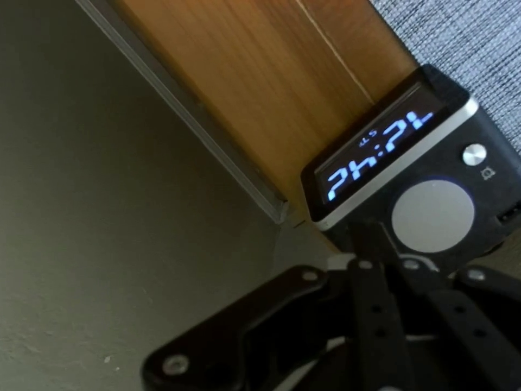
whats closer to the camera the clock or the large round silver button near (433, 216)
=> The large round silver button
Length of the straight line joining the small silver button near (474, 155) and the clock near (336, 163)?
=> About 7.7 cm
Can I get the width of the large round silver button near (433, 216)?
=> About 3.9 cm
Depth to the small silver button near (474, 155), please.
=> About 18.4 cm
